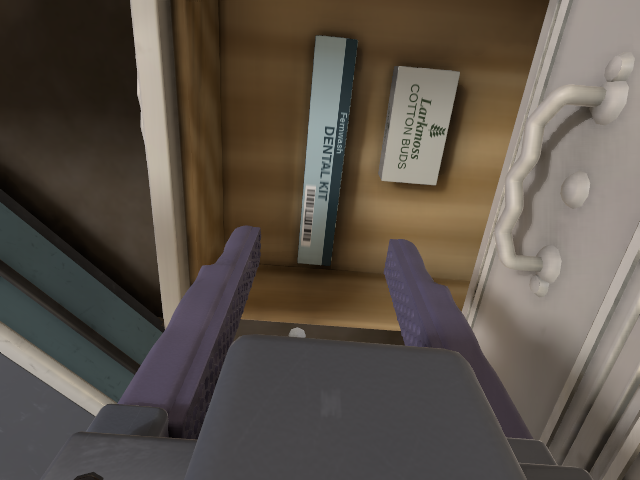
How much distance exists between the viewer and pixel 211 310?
10.6 centimetres

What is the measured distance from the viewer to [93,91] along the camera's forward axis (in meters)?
0.49

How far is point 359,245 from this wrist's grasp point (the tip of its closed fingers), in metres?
0.19

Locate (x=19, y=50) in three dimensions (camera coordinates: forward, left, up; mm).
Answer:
(476, 373, 235)

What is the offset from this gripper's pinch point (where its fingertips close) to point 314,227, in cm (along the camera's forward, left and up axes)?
(15.7, 0.6, 1.5)

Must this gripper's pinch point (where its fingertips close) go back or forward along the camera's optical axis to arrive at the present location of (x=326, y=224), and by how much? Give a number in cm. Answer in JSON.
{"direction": "forward", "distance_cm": 15.6}

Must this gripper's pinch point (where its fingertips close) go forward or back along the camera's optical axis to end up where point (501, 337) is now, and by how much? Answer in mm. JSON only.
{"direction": "forward", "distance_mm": 42}

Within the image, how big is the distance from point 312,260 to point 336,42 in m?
0.17

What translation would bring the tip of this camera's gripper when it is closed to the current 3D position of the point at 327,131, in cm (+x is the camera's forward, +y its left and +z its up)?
(12.4, -0.4, 8.7)

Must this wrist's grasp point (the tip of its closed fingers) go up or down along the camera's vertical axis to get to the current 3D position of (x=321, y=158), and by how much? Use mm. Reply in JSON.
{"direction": "up", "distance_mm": 68}

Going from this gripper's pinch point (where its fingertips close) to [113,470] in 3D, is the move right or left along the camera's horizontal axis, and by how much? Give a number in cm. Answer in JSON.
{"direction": "left", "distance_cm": 3.0}

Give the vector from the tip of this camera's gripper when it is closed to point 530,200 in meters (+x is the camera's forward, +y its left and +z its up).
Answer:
(0.025, -0.104, 0.024)

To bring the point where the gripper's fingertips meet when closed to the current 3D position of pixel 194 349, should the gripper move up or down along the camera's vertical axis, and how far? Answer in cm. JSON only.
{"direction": "down", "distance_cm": 2.2}

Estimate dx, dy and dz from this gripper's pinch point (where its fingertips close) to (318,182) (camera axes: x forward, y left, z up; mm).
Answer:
(141, 3, 51)

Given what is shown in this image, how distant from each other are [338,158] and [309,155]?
23 millimetres

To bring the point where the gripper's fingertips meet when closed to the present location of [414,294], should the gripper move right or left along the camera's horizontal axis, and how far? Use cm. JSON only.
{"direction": "right", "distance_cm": 2.9}

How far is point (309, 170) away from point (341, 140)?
0.112 ft

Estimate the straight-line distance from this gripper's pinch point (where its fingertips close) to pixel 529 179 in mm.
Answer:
114

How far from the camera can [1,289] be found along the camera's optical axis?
16.38 inches

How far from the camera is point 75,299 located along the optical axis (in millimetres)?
490
